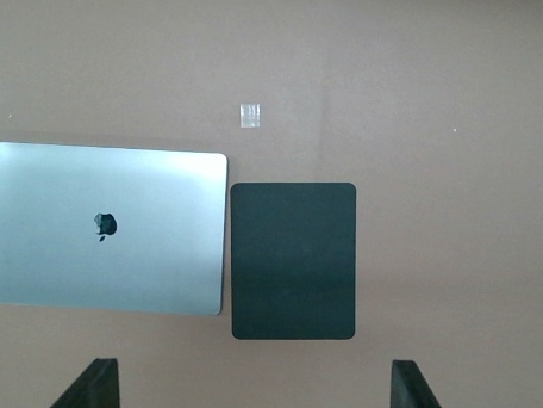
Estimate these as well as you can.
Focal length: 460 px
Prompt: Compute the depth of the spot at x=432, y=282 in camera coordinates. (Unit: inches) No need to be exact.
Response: 24 in

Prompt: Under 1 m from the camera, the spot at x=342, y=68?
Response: yep

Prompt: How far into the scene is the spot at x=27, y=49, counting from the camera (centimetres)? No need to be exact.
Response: 59 cm

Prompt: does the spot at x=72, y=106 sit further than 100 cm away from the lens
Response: nope

